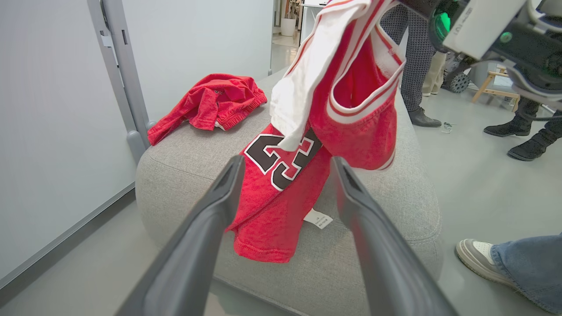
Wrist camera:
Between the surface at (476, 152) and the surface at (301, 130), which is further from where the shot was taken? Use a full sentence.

Comparing the surface at (476, 152) and the surface at (301, 130), the more distant object is the surface at (476, 152).

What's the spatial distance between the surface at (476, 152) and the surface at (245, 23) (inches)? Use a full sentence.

The 3D distance between the surface at (476, 152) and the surface at (245, 23) comes to 58.0 inches.

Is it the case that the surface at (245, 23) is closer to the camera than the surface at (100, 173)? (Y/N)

N

